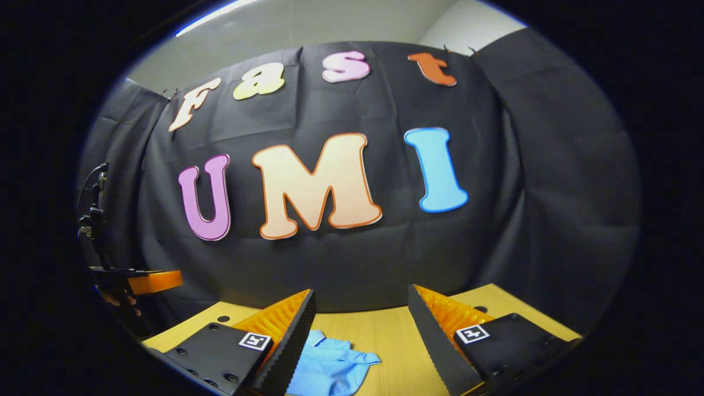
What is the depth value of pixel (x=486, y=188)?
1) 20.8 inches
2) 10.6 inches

1)

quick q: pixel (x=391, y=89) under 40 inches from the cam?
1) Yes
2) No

1)

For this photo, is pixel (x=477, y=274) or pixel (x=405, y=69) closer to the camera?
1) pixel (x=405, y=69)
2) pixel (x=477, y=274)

2)

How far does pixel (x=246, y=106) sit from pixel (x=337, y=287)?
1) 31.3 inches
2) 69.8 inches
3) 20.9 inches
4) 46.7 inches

1)

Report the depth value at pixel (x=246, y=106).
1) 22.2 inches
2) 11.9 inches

1)

